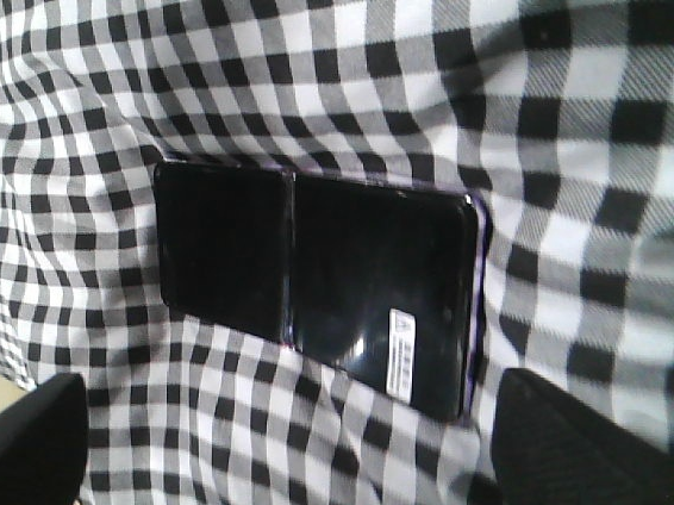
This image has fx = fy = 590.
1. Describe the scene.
A glossy black rectangular object, which looks like a folding phone lying open, rests on rumpled black-and-white checked fabric. It has a seam across it and a small pale label near one end. Dark gripper fingers show at the lower left and lower right corners.
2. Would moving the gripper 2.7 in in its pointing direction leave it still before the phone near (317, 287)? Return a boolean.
true
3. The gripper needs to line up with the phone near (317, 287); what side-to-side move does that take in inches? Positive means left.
-0.3
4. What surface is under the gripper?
It is a wrinkled cloth with a black-and-white checked pattern.
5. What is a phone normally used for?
It is used for making calls, sending messages and running apps.
